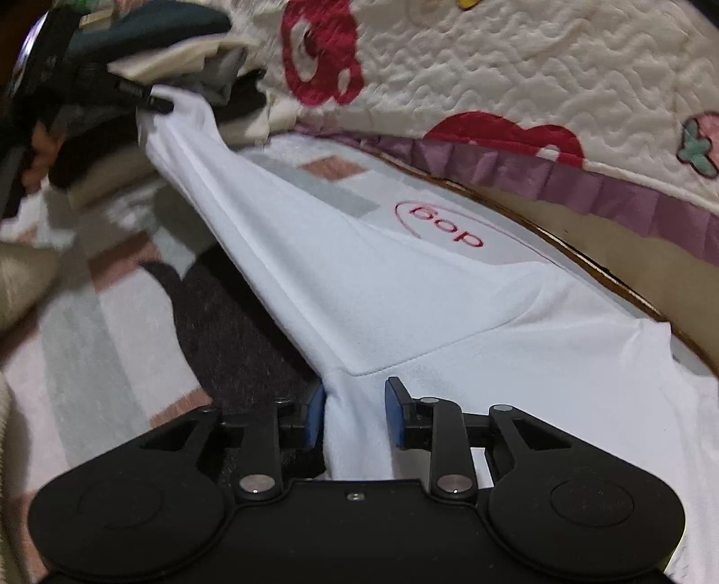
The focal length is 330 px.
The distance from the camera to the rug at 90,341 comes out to 18.4 cm.
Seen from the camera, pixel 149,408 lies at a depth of 15.8 cm.
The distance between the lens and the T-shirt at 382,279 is 19.3 cm.
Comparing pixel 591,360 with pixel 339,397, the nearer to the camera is pixel 339,397.
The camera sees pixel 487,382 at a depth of 16.0 cm.
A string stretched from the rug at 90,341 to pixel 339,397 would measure 18.7 cm.
